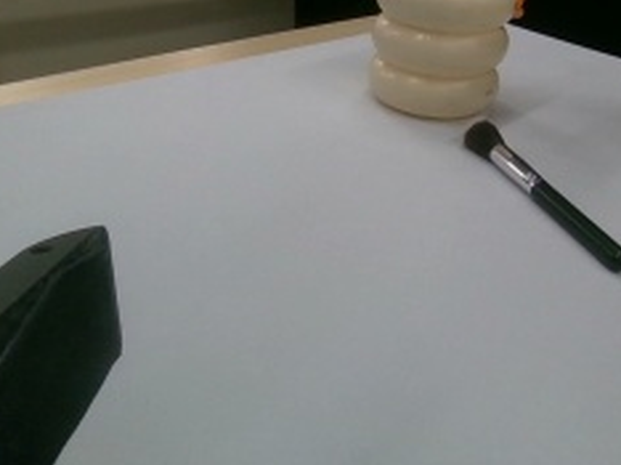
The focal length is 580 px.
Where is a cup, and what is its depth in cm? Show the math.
Position in the image: (441, 41)
Edge pixels: (372, 32), (507, 46)
Span in the image = √((507 - 372)² + (46 - 32)²) = 136 px
Actual span ≈ 9.8 cm
Depth = focal length · actual span / span in the image = 580 · 9.8 / 136 = 41.8 cm
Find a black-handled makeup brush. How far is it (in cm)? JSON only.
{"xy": [484, 142], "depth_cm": 38.2}
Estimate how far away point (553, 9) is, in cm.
113.4
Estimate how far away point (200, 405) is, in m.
0.21
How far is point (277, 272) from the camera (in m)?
0.27
